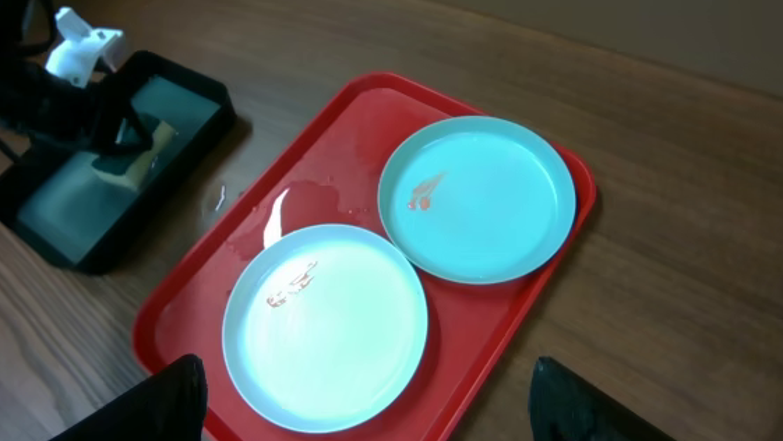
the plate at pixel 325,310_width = 18.3 centimeters
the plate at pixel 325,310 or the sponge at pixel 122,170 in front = the plate
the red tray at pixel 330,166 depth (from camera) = 49.8 centimeters
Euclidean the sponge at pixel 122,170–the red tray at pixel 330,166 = 23.5 centimeters
